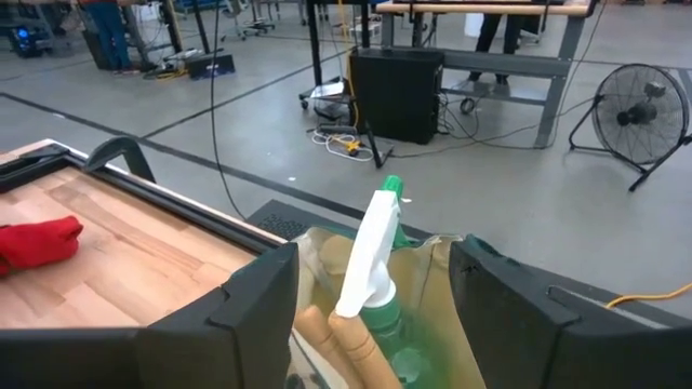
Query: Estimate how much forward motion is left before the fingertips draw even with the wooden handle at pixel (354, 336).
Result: Approximately 1.8 inches.
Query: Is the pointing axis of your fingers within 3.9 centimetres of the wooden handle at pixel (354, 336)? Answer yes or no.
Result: No.
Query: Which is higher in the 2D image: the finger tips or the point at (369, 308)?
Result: The finger tips.
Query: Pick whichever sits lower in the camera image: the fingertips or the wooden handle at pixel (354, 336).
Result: The wooden handle at pixel (354, 336).
